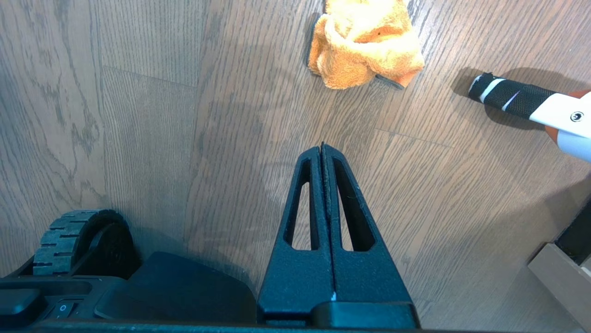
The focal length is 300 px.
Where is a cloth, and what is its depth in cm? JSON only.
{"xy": [364, 41], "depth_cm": 32.0}
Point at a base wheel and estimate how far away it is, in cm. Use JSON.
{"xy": [69, 241], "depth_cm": 38.4}
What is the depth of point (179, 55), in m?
0.382
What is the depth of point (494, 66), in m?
0.386
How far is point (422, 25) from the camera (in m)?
0.366
